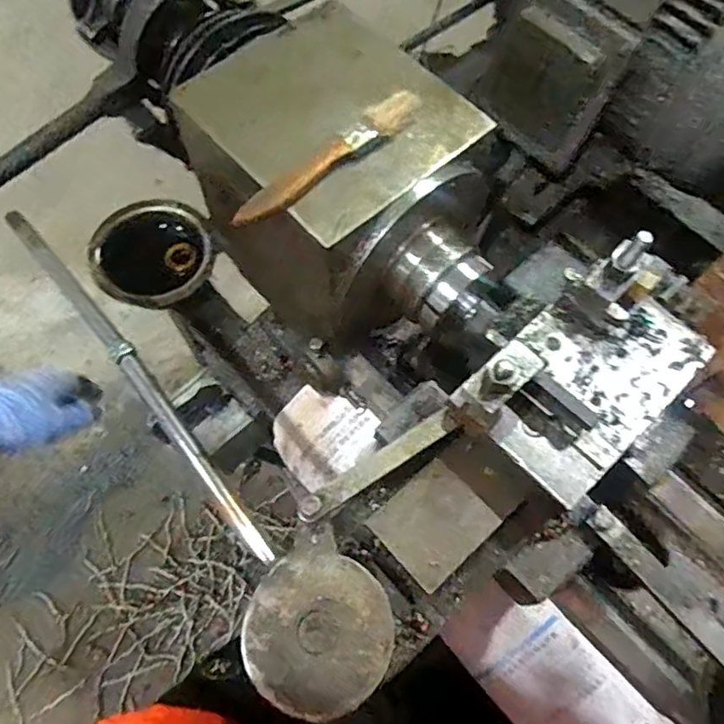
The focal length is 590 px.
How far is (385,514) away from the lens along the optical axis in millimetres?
432

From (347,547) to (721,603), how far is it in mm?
301

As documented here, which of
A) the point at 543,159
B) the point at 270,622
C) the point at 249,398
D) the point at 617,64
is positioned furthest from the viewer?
the point at 249,398

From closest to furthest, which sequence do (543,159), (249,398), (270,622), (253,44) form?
1. (270,622)
2. (253,44)
3. (543,159)
4. (249,398)

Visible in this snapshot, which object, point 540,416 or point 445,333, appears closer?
point 540,416

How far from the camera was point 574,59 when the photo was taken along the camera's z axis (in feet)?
1.666

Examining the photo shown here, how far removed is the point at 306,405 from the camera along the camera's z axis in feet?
2.035

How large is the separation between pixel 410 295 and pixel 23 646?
1.212m

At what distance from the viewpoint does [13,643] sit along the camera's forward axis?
1.185m

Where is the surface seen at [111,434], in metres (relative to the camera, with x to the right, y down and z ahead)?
(-0.570, 0.166, 1.348)

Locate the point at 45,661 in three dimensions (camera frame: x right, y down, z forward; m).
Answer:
(-0.624, 0.590, 1.168)

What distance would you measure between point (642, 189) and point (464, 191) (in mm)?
271

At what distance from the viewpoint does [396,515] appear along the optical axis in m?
0.432

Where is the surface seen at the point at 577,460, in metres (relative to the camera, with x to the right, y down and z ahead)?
(0.152, 0.069, 0.412)

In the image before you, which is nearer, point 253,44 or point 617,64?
point 253,44

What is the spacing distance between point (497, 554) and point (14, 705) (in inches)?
45.73

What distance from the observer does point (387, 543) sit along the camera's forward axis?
0.425m

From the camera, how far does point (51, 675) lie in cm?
115.9

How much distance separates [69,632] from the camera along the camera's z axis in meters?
1.186

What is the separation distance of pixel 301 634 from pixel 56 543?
3.559 feet

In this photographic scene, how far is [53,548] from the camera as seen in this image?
125.9 cm

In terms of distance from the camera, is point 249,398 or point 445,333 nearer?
point 445,333

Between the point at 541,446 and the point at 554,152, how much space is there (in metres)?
0.311
